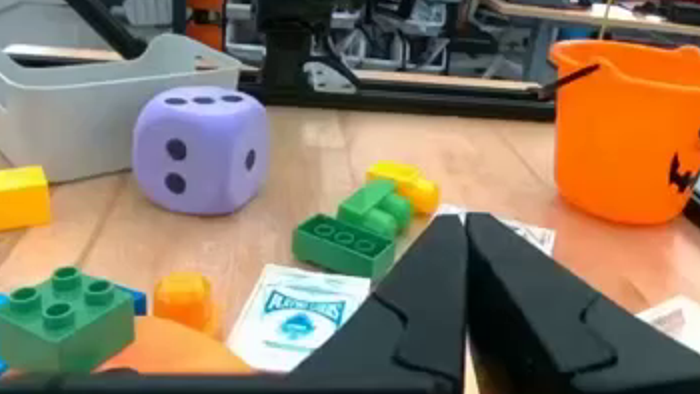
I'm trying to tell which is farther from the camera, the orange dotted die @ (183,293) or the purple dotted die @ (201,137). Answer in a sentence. Comparing the orange dotted die @ (183,293) with the purple dotted die @ (201,137), the object at greater depth is the purple dotted die.
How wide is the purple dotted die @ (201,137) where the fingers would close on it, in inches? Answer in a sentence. The real width of the purple dotted die @ (201,137) is roughly 3.9in.
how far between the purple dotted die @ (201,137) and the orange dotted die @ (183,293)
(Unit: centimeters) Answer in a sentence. In the real scene, the purple dotted die @ (201,137) and the orange dotted die @ (183,293) are separated by 17.3cm, point to point.
